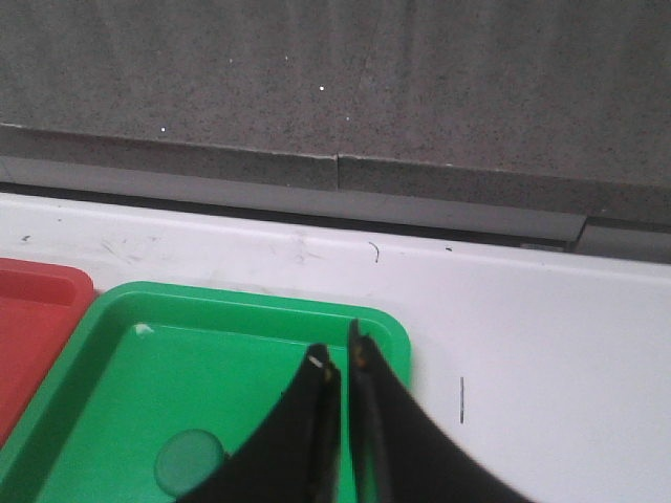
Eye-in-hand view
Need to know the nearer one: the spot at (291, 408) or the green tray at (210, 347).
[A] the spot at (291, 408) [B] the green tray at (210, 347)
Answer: A
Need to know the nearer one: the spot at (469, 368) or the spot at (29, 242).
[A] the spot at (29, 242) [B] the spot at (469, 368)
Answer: B
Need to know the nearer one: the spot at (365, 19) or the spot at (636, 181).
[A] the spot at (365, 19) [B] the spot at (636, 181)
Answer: B
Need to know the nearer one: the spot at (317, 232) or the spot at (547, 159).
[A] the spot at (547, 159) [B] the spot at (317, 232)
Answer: A
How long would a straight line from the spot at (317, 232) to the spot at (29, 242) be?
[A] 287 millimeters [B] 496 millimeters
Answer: A
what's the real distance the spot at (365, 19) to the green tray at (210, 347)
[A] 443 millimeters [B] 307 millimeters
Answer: A
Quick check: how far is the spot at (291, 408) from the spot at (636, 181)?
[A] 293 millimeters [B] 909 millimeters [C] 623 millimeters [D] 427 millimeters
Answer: D
